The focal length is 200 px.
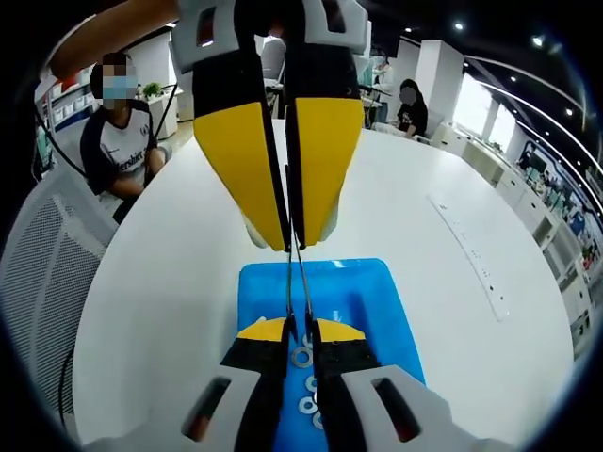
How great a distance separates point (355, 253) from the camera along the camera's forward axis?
23.7cm

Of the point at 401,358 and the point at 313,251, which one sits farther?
the point at 313,251

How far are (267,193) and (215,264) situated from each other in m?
0.177

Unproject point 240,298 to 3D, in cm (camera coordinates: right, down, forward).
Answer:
(-4.4, 4.8, 12.9)

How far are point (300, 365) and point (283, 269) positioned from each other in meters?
0.084

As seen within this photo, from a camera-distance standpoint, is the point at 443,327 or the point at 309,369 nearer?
the point at 309,369

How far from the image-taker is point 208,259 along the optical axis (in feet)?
0.674

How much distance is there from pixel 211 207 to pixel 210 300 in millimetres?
146

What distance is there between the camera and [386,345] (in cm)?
13.6

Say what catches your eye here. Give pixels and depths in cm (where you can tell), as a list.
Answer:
- blue container (381,293): 15.8 cm
- tweezers (287,282)

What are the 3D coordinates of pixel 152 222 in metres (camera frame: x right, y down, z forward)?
(-0.222, -0.011, 0.231)

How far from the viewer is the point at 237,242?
8.99 inches

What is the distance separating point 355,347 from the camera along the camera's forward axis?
74 mm

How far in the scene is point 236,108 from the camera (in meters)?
0.046

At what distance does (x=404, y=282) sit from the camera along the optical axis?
21.3 cm

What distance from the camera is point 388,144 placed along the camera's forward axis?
582 millimetres

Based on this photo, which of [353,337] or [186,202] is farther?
[186,202]

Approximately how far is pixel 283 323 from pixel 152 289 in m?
0.169
